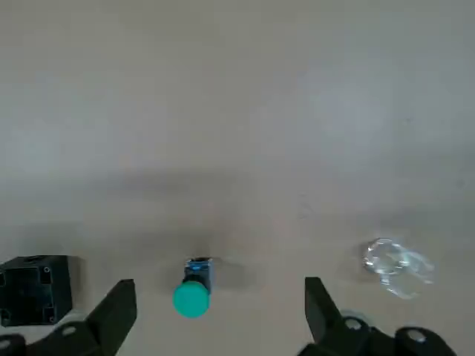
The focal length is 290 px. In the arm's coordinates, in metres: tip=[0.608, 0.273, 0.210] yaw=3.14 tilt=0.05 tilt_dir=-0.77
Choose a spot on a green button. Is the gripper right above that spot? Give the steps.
Green button: at (191, 297)
Spot straight below the gripper: (238, 210)
Offset right in the picture ≈ -0.047 m
Offset up in the picture ≈ -0.078 m
Picture right, in the arm's axes = (cos(yaw), sin(yaw)) = (cos(3.14), sin(3.14)) = (-1.000, 0.002)
Picture up, in the arm's axes = (-sin(yaw), cos(yaw)) = (-0.002, -1.000)
Move = offset right × picture right + offset up × picture up = -0.047 × (-1.000, 0.002) + (-0.078) × (-0.002, -1.000) = (0.047, 0.078) m
Target = tip + move = (0.608, 0.273) + (0.047, 0.078) = (0.655, 0.351) m
Distance to move = √(0.047² + 0.078²) = 0.091 m
Lined up (within 0.02 m)? 0.091 ≥ 0.02, so no
